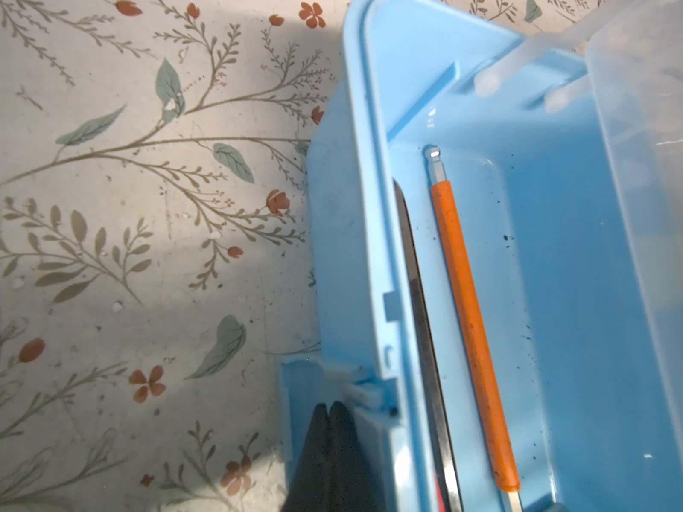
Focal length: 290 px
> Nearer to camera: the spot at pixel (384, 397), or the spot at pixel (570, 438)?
the spot at pixel (384, 397)
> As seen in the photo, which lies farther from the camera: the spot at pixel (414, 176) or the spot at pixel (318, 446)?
the spot at pixel (414, 176)
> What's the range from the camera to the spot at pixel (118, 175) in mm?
115 millimeters
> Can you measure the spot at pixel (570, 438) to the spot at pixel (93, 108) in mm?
285 millimeters
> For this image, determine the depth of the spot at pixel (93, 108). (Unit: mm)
115 millimeters
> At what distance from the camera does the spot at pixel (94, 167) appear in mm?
112 millimeters
